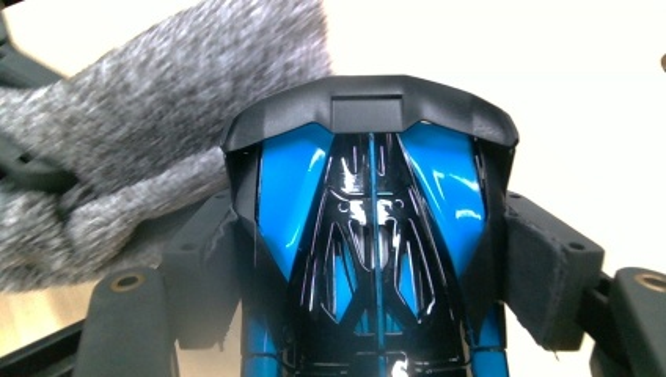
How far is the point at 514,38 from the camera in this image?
0.872ft

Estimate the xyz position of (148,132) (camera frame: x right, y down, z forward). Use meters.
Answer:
(-0.054, -0.016, 0.100)

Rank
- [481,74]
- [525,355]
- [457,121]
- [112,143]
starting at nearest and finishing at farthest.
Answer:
[457,121] < [112,143] < [525,355] < [481,74]

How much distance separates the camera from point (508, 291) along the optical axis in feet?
0.257

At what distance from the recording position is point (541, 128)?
212 millimetres

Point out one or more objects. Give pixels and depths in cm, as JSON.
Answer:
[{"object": "car", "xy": [369, 179], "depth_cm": 7.7}, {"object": "cloth", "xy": [159, 132], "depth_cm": 10.2}]

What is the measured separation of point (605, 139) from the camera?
203mm

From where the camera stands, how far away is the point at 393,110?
3.03 inches

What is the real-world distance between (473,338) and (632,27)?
0.312m

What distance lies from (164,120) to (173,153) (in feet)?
0.039

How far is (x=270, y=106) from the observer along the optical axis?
81 mm

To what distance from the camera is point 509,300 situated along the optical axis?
0.078 meters

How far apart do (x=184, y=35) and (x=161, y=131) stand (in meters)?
0.028

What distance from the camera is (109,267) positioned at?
0.126m

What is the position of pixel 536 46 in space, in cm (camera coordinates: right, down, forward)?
(15.5, -10.8, 25.7)

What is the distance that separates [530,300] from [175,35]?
0.111m

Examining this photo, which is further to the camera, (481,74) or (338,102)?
(481,74)

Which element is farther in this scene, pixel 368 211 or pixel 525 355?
pixel 525 355
